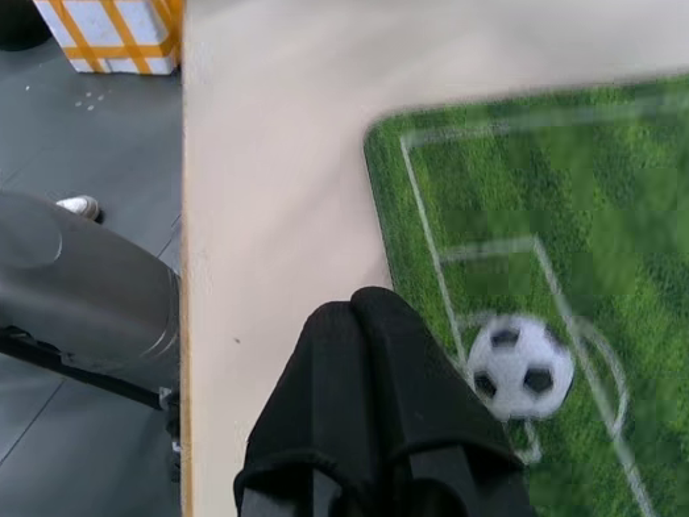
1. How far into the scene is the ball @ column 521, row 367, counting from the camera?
Approximately 12.7 centimeters
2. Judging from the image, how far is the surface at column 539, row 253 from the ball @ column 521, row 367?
Approximately 3.5 centimeters
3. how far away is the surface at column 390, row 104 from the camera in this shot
Approximately 18.5 centimeters
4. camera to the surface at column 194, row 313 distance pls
Approximately 14.4 centimeters
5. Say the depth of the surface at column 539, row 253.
Approximately 14.5 centimeters
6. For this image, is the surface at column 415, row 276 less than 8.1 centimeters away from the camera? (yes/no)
No
